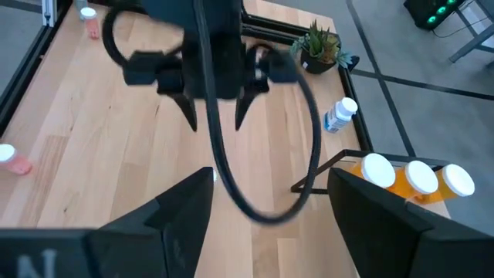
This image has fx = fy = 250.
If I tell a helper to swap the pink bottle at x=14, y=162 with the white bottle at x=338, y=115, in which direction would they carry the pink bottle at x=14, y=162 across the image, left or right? right
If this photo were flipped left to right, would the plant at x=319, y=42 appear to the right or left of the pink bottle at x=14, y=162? left
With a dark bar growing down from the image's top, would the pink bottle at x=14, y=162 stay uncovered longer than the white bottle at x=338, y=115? yes
